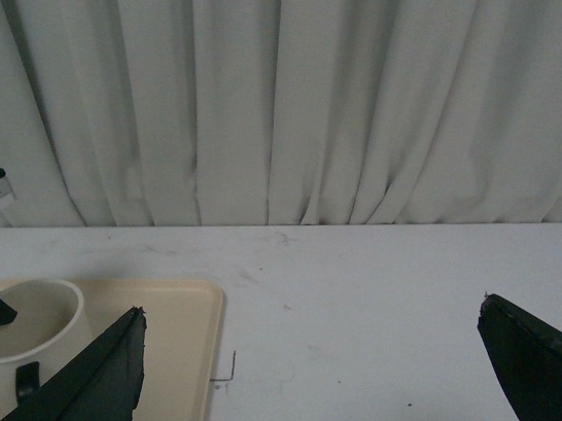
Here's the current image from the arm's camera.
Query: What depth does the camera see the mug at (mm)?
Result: 299
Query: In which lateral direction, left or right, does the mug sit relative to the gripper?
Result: left
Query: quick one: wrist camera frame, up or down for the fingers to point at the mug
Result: down
